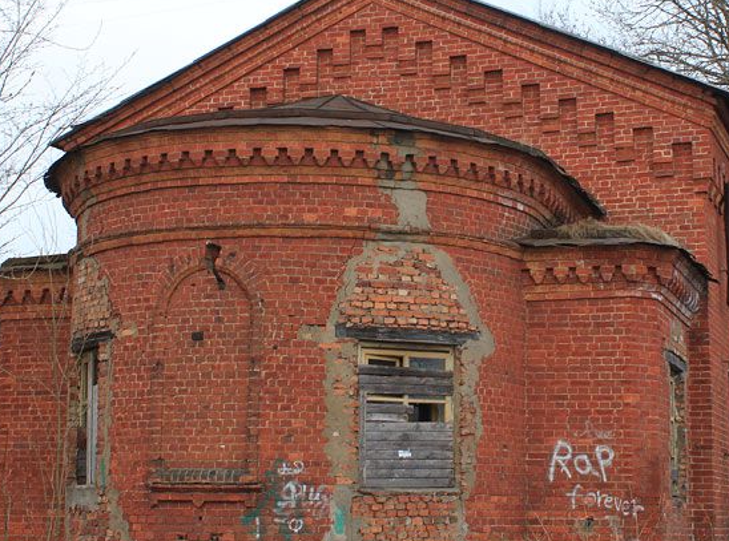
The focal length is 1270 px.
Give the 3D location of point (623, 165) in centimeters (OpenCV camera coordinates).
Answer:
(324, -131, 1591)

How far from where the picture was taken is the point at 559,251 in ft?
44.4

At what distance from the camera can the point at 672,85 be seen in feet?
51.3

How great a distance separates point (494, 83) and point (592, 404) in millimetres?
4954

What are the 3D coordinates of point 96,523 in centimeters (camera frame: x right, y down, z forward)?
(-267, 252, 1266)

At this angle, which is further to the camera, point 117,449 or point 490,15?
point 490,15

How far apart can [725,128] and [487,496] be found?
21.2 ft

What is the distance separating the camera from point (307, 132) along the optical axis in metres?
12.5

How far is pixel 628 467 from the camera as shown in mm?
13136

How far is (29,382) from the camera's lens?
1504 centimetres

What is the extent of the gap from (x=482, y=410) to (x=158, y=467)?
3.27 metres

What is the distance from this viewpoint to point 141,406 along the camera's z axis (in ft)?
40.6

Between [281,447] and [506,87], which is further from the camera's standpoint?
[506,87]

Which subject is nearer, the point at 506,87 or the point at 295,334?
the point at 295,334

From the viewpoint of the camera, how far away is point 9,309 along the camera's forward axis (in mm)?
15335

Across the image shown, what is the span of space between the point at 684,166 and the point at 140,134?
6.82m

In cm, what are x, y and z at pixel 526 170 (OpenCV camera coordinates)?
(173, -107, 1361)

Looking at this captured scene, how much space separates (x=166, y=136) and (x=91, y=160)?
109cm

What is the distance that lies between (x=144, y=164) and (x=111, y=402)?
7.95 ft

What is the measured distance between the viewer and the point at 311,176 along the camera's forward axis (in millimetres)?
12611

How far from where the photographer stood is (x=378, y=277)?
12562 millimetres
